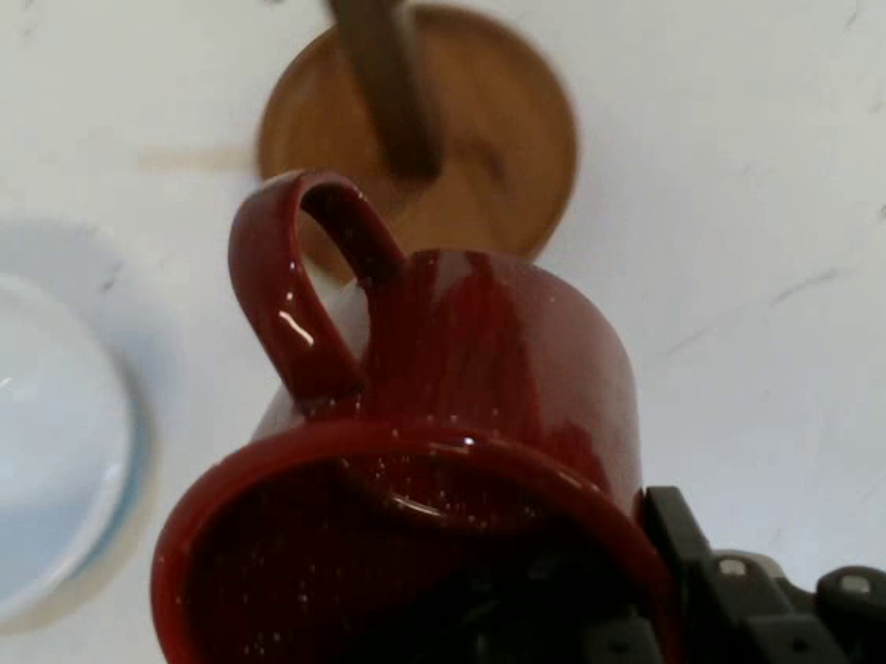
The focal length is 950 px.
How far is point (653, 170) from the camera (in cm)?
44.1
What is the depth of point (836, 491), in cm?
39.9
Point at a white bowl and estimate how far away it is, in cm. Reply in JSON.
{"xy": [32, 439], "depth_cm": 44.0}
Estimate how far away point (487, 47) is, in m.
0.460
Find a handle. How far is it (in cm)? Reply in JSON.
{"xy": [301, 291], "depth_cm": 13.4}
